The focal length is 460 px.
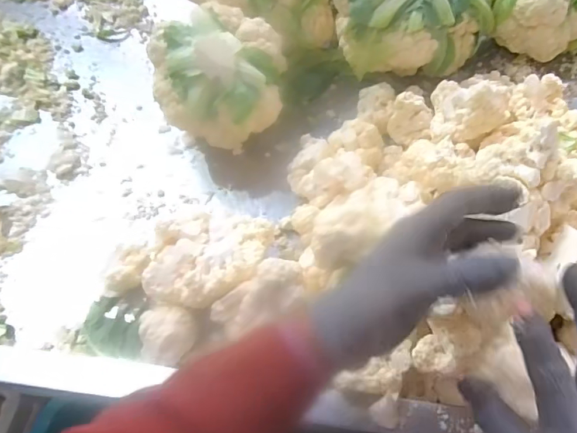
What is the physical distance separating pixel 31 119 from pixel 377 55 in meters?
0.484

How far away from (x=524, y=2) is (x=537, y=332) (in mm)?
502

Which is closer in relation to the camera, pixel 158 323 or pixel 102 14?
pixel 158 323

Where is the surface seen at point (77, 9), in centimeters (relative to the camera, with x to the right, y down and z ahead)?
(-33.5, -34.0, 83.1)

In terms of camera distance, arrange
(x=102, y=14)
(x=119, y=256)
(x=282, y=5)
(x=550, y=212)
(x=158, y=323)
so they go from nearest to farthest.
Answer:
(x=550, y=212) < (x=158, y=323) < (x=119, y=256) < (x=282, y=5) < (x=102, y=14)

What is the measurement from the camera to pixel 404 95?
1.798ft

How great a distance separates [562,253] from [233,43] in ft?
1.396

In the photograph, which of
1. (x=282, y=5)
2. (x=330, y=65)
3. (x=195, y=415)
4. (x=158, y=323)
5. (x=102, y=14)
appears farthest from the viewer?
(x=102, y=14)

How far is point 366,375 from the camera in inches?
14.81

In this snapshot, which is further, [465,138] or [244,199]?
[244,199]

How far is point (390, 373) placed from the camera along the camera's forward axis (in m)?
0.374

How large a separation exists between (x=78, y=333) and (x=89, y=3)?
1.892 ft

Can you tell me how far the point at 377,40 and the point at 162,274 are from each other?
37.6cm

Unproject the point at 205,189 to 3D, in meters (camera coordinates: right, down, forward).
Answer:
(-0.099, -0.035, 0.618)

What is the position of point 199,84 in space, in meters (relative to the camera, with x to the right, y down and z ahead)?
(-0.096, -0.151, 0.554)

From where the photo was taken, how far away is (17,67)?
75.5 cm

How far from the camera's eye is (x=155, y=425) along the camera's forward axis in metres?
0.290

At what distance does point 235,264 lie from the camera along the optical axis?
0.470 metres

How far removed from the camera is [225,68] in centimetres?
55.1

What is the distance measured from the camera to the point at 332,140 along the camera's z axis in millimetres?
585

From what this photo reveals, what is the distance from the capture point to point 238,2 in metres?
0.604

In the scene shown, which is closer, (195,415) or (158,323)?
(195,415)
